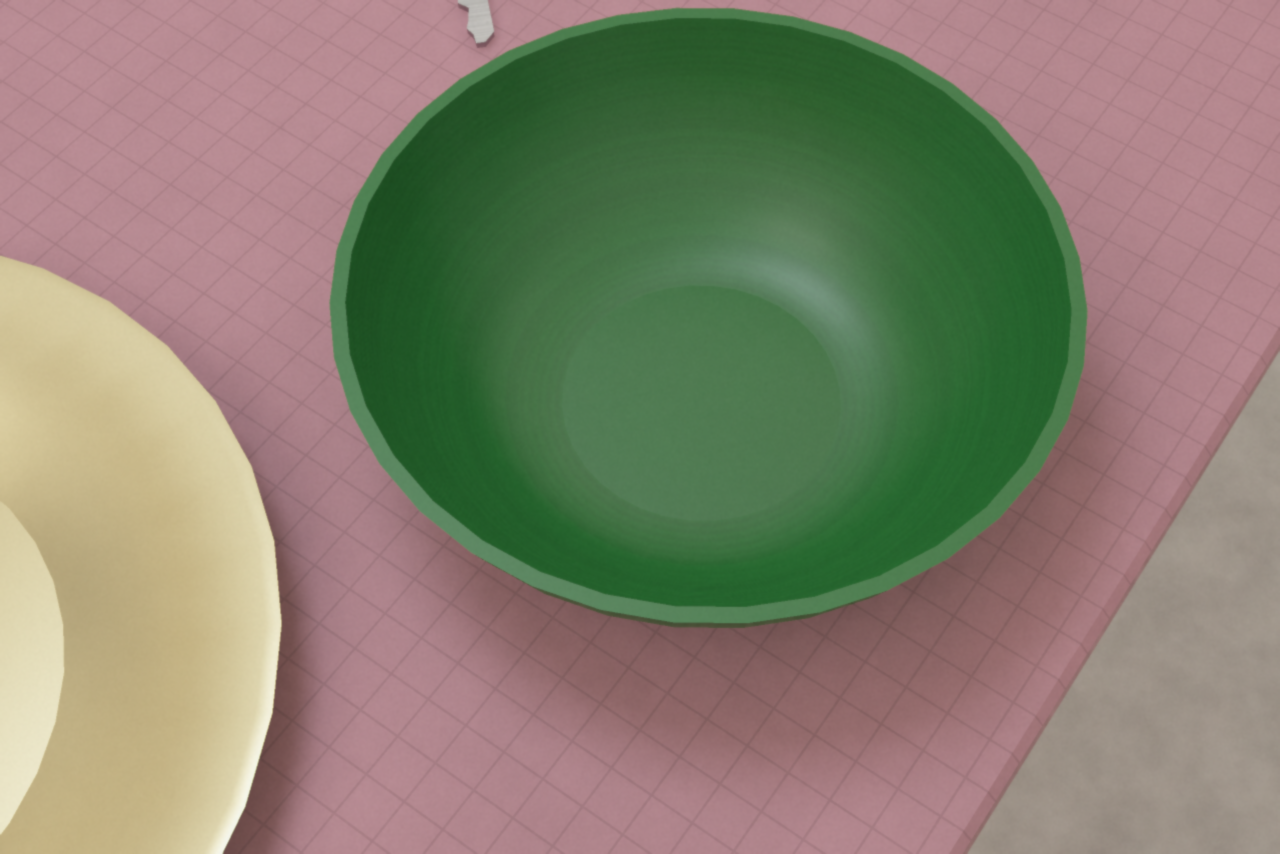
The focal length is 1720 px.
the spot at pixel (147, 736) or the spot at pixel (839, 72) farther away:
spot at pixel (839, 72)
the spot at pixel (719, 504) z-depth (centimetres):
35.0
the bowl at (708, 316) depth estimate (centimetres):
37.5
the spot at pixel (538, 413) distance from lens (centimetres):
36.1
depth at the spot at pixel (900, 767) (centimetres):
32.5
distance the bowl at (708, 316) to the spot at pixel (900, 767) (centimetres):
10.7
